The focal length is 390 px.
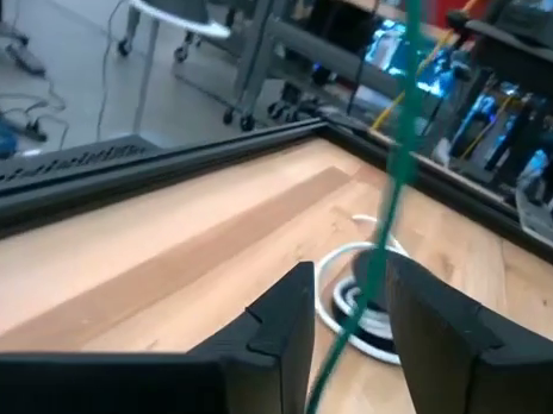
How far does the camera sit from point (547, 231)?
452 mm

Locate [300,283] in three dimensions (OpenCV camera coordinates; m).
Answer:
(0.006, 0.017, 0.086)

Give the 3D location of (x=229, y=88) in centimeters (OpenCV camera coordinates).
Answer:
(-38.0, -97.9, 324.6)

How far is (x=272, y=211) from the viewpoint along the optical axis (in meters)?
0.316

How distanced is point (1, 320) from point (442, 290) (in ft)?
0.575

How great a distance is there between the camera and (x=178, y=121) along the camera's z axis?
235.5 cm

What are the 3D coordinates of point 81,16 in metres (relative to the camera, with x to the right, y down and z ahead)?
(-1.679, -1.659, 3.508)

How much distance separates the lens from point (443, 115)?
1.825 m

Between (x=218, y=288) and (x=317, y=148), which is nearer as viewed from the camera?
(x=218, y=288)

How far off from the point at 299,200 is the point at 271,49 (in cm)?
234.5

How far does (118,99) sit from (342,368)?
2.433 meters

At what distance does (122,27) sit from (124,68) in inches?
31.83

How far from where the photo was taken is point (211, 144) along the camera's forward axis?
1.126ft

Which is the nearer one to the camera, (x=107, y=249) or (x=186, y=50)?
(x=107, y=249)

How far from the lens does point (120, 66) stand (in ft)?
9.284

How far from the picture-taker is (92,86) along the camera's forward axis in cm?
234.7

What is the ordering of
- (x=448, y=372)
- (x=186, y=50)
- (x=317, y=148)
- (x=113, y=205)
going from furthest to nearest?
1. (x=186, y=50)
2. (x=317, y=148)
3. (x=113, y=205)
4. (x=448, y=372)

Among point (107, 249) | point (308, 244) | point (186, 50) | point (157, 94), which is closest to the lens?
point (107, 249)

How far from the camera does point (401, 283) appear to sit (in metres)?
0.085

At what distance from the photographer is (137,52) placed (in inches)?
126.40

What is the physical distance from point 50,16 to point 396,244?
12.468 ft

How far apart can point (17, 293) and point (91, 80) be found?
2.583 metres

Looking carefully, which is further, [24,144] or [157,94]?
[157,94]
